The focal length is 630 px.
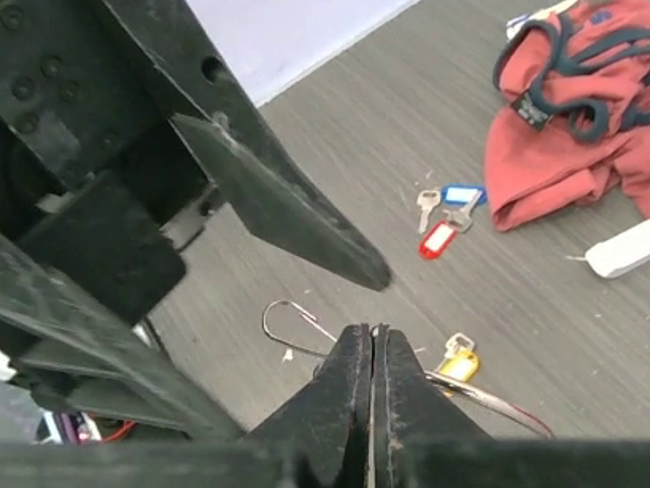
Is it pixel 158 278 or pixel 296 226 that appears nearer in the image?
pixel 296 226

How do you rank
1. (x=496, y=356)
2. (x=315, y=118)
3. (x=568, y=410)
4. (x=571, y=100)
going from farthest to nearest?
(x=315, y=118)
(x=571, y=100)
(x=496, y=356)
(x=568, y=410)

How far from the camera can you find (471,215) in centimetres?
63.1

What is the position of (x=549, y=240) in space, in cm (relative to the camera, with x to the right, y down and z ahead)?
(21.8, -0.3, 58.9)

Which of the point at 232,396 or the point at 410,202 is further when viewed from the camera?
the point at 410,202

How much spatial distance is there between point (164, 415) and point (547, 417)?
411 millimetres

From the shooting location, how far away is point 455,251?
61.4 centimetres

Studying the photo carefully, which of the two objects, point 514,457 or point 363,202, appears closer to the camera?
point 514,457

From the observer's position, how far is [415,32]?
0.805 meters

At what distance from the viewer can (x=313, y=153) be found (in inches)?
29.26

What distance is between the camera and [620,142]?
572 mm

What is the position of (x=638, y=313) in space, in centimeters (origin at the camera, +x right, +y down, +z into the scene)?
(27.6, 6.2, 52.6)

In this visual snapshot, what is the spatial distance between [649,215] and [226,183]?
493mm

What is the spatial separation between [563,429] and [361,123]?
41.9 centimetres

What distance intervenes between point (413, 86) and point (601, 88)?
0.792ft

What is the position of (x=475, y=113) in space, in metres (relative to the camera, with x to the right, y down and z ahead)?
(0.172, -0.148, 0.702)

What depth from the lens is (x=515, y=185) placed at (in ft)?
1.974

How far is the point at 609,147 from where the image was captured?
576mm

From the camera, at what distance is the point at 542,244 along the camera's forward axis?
0.590 metres

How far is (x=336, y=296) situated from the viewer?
62.9 centimetres

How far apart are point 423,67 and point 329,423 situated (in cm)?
73.2

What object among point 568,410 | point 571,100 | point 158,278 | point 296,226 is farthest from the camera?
point 571,100

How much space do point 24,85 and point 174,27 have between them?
0.043 m
